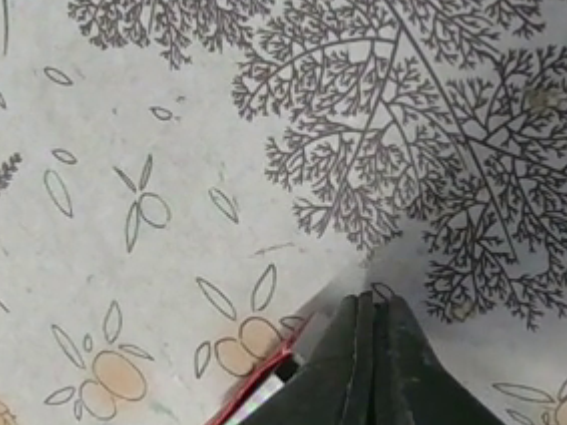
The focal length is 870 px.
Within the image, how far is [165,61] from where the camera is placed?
0.151 meters

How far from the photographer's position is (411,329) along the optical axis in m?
0.121

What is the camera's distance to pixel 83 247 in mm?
176

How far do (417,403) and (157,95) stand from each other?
8.3 centimetres

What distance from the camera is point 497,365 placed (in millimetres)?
149

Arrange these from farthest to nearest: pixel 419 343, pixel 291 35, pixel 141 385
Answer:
pixel 141 385 → pixel 291 35 → pixel 419 343

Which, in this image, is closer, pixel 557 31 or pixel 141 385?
pixel 557 31

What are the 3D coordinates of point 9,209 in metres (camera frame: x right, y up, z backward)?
(-0.054, 0.001, -0.180)

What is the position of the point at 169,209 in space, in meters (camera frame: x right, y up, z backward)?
(-0.021, 0.001, -0.164)

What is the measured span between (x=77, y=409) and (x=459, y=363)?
89 millimetres

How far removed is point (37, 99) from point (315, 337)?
6.8 cm

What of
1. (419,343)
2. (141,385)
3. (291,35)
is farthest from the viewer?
(141,385)

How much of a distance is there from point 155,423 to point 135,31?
0.275ft

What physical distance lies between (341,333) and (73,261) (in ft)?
0.250

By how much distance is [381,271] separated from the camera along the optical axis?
151 millimetres

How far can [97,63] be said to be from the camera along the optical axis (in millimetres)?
157

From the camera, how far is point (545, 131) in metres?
0.129

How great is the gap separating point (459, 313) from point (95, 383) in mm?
84

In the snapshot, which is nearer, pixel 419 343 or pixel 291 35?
pixel 419 343

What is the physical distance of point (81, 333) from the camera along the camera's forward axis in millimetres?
185

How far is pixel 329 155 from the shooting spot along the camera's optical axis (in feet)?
0.479

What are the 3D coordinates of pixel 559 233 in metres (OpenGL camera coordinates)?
(0.044, -0.003, -0.135)
